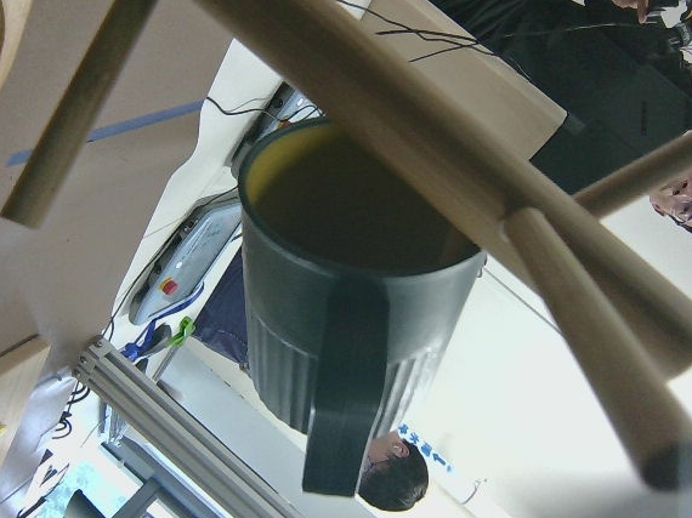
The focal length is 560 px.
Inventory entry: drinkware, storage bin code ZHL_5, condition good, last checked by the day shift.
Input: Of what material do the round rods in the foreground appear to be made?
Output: The rods appear to be made of wood.
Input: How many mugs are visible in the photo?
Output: One
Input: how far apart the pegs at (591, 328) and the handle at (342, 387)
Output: 6.6 centimeters
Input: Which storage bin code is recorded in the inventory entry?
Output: ZHL_5
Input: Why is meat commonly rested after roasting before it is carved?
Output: Resting allows the meat to retain more of its juices when it is carved.
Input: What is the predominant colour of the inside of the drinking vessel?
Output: Yellow
